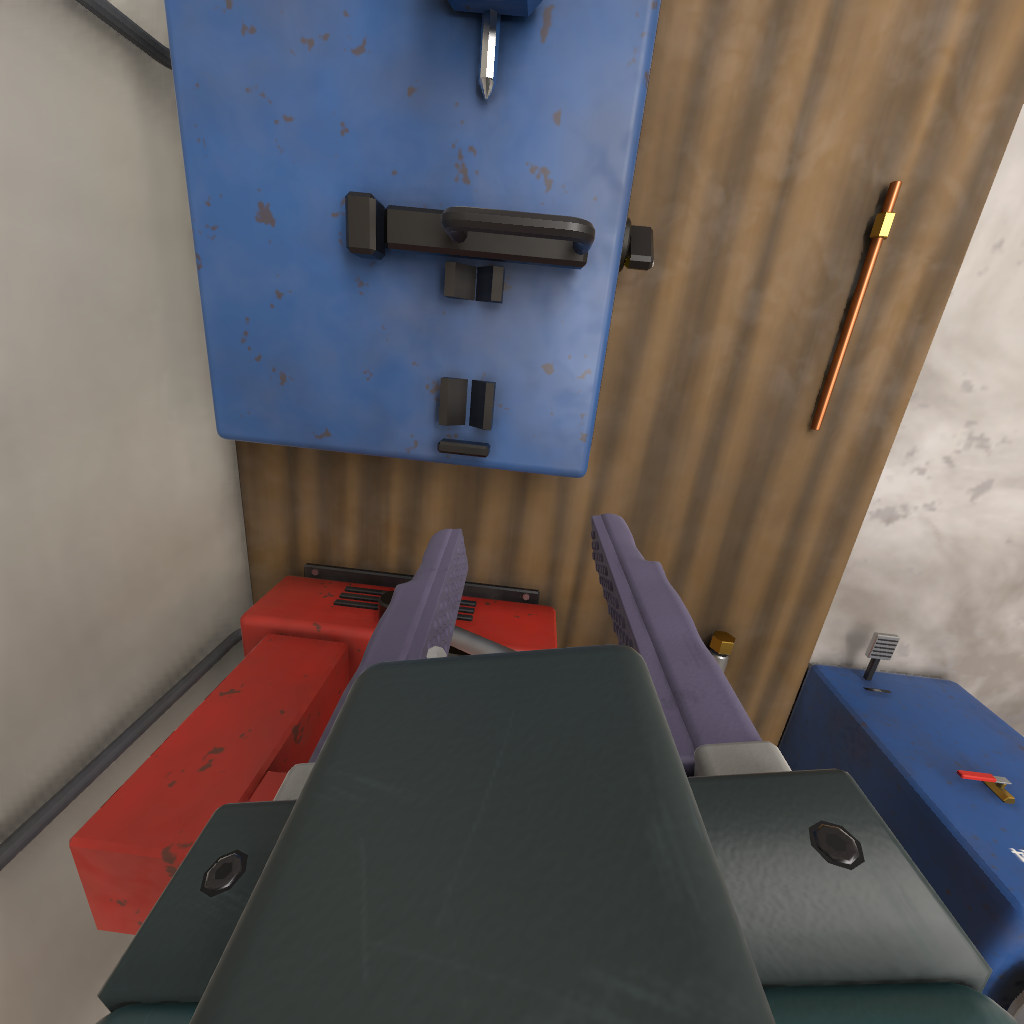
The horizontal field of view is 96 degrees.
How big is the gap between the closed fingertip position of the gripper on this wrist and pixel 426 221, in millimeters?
245

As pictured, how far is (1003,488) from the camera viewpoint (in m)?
1.309

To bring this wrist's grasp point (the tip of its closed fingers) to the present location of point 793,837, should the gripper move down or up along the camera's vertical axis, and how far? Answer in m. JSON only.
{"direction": "down", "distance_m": 0.024}

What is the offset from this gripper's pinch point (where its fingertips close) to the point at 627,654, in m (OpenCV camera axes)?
(0.006, 0.003, -0.121)

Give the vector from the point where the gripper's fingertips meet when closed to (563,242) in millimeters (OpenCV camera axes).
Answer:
(27, -185, 128)

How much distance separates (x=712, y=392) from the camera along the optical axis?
43.8 centimetres

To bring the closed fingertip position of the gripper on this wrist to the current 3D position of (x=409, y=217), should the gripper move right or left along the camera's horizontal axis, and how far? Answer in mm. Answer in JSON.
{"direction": "left", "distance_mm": 72}

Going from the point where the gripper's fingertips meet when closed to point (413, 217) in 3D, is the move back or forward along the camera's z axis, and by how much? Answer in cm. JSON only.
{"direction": "forward", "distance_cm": 12.8}

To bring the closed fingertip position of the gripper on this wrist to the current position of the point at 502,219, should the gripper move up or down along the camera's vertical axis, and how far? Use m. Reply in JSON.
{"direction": "up", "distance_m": 0.174}

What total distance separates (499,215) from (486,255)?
1.92 inches

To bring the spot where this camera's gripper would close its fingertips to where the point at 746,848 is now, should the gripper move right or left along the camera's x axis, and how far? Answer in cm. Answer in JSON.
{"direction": "right", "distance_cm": 1.9}

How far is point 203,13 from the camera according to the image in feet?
0.940

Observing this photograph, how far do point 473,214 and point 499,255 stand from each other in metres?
0.048

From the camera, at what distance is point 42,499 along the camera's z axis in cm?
29.9

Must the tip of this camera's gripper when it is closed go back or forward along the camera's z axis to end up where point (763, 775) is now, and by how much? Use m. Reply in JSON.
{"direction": "back", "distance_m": 0.112}

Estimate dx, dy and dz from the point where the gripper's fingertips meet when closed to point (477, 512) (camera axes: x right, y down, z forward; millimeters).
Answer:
(-43, -11, 325)

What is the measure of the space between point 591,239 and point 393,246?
0.132m

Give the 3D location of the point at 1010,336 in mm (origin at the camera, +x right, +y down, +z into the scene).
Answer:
(1282, -451, 1180)

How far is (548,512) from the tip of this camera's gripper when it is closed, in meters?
0.322

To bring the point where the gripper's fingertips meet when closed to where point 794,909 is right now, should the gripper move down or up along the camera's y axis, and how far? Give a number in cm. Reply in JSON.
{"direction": "down", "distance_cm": 2.6}
